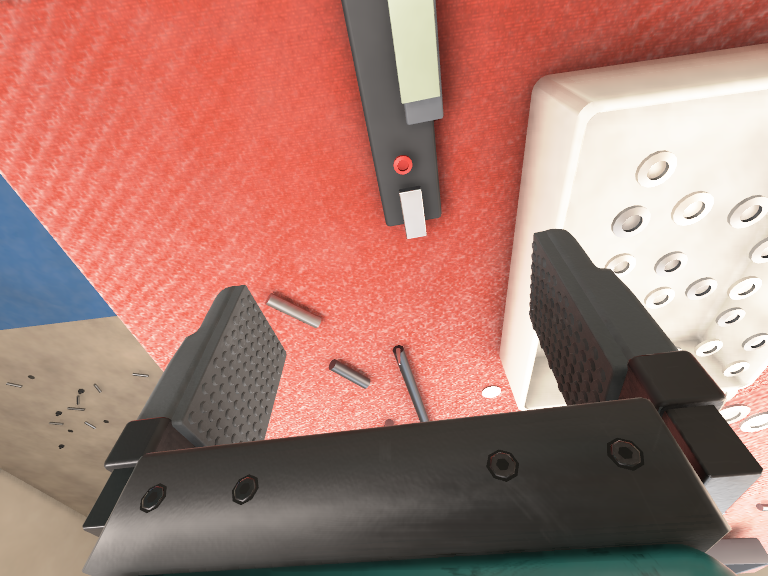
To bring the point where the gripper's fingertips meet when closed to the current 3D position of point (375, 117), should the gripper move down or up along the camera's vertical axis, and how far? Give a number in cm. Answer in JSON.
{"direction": "up", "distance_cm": 14.3}

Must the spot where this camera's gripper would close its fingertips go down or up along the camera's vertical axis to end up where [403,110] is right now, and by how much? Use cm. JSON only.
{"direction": "up", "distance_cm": 14.8}

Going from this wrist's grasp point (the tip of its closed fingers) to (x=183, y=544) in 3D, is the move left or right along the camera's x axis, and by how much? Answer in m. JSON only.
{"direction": "left", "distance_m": 0.035}

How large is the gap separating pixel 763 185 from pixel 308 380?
22.57 inches

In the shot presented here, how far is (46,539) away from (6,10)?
3410mm

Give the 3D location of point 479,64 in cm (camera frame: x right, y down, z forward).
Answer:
(7.6, -17.9, 29.4)

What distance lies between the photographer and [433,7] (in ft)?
0.807

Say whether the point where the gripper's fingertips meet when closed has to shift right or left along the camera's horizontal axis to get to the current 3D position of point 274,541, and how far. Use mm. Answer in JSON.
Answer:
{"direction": "left", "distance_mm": 20}

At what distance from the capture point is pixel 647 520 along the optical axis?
0.048m

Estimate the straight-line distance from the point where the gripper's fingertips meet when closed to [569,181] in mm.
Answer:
203

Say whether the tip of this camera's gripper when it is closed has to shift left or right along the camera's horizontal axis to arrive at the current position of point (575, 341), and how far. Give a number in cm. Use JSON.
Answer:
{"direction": "right", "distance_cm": 4.4}

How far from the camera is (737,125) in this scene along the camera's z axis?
12.80 inches

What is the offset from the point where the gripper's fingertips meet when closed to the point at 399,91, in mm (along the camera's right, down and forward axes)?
(9, -158, 156)

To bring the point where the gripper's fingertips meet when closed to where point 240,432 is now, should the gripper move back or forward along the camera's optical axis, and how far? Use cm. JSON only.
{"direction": "back", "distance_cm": 2.3}

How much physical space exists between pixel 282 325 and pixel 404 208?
0.765ft

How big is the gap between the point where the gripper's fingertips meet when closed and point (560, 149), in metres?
0.211

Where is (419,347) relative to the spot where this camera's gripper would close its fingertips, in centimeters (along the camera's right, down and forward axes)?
(4.6, 7.8, 37.8)

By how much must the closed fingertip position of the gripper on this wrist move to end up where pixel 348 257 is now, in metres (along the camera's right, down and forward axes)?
(-0.043, -0.039, 0.277)

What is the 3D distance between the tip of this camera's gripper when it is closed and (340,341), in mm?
375

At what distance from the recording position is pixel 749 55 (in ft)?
0.876
